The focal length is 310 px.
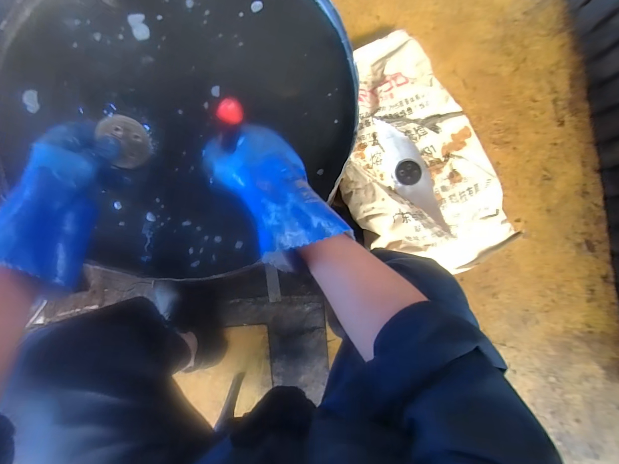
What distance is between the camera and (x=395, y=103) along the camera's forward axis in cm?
75.9

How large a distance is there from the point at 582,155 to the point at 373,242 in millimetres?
664

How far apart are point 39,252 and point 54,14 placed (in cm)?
45.7

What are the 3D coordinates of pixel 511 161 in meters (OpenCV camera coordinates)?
(0.538, -0.188, 0.825)

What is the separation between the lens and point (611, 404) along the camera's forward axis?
2.355 ft

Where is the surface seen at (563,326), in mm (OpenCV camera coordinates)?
(625, 232, 761)

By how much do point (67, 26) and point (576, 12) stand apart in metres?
1.251

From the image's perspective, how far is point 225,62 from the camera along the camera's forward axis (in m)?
0.499

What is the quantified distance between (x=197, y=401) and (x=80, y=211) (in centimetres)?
62.5

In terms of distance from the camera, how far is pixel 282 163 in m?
0.320

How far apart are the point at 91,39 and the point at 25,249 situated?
0.399 metres

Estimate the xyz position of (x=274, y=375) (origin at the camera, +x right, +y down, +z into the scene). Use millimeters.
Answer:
(-88, 366, 786)

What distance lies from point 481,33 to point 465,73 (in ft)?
0.413

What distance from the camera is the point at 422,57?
0.785 m

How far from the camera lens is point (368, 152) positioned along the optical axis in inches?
28.43

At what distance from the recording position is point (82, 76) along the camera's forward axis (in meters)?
0.497

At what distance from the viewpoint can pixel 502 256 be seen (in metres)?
0.793

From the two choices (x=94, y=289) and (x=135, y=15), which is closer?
(x=135, y=15)

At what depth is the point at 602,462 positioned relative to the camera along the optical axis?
726 mm

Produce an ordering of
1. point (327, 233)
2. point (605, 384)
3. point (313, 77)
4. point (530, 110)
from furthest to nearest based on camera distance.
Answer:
point (530, 110) → point (605, 384) → point (313, 77) → point (327, 233)

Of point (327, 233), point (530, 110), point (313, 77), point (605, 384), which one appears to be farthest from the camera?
point (530, 110)

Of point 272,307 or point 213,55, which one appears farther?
point 272,307

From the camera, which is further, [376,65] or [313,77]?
[376,65]
